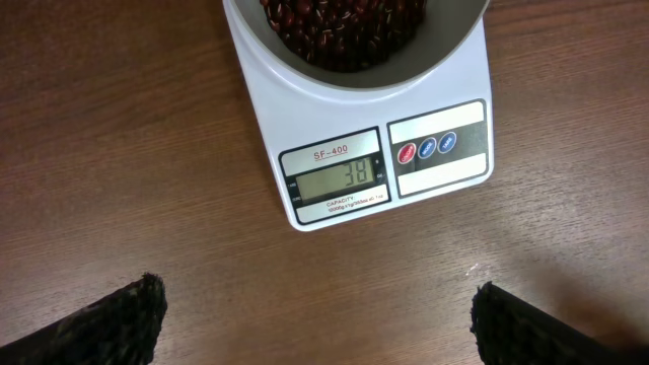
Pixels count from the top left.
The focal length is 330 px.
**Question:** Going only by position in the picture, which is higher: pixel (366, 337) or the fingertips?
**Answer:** The fingertips

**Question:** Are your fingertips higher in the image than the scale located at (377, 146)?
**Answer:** No

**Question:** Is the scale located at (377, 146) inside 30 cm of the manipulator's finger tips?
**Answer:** Yes

